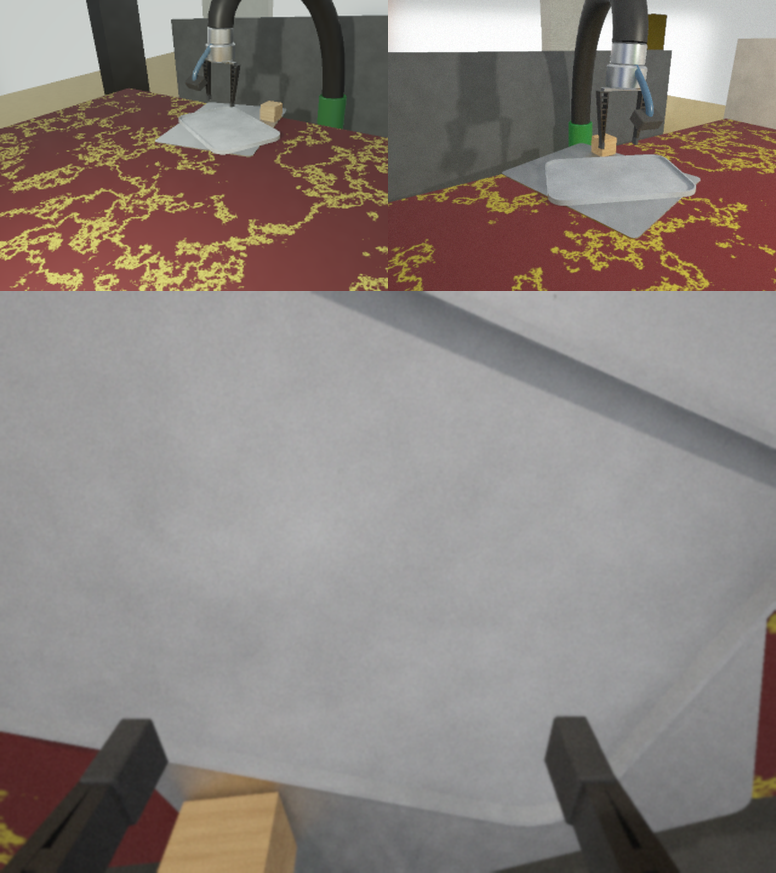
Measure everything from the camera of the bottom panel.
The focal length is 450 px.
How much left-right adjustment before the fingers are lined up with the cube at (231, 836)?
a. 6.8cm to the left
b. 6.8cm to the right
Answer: a
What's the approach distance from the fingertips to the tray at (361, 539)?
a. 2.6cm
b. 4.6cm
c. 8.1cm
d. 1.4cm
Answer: c
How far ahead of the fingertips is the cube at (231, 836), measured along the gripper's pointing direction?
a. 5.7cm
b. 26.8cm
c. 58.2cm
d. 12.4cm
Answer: a
